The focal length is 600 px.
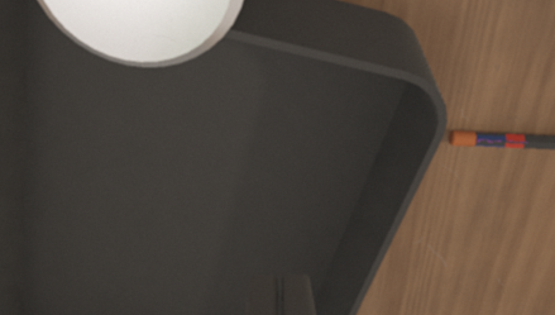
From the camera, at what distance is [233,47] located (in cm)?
31.8

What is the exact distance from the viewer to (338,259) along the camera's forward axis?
395 millimetres

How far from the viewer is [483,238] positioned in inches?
15.80

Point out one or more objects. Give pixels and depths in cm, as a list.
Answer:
- bin [181,195]: 37.8 cm

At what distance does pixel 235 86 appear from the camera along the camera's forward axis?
13.09 inches

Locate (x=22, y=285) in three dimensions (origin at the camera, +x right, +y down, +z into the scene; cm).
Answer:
(-17.8, 8.9, 42.6)

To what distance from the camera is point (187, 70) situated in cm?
32.7

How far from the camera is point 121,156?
36.1cm

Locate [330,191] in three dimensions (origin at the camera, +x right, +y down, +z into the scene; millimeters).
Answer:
(33, 21, 375)

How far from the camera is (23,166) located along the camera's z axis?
0.363m

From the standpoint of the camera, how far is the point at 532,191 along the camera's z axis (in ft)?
1.238
